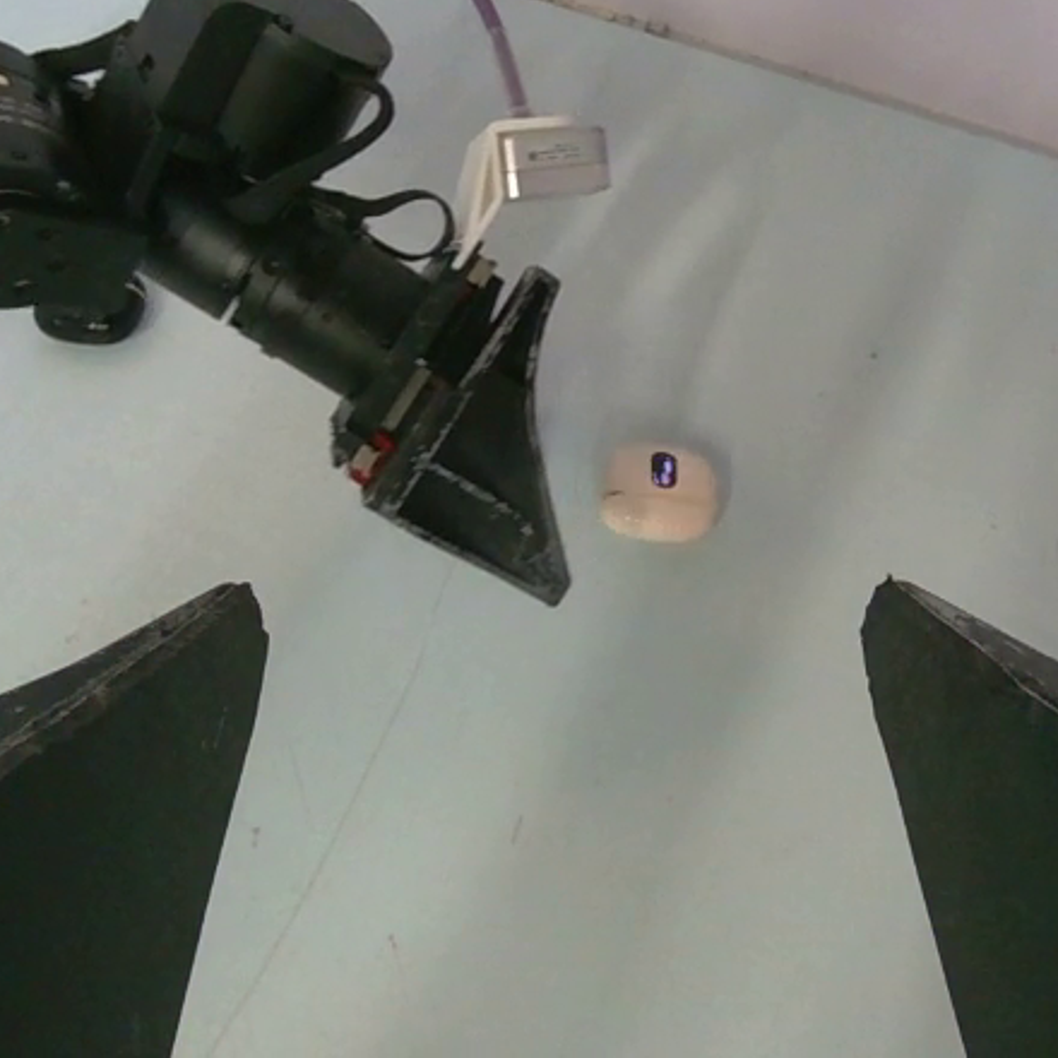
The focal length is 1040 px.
[request] Find the true width of the pale beige earbud @ column 660, row 494. (Unit: cm)
[reply] 5.2 cm
[request] Camera distance of the pale beige earbud @ column 660, row 494 in cm?
[reply] 47.8 cm
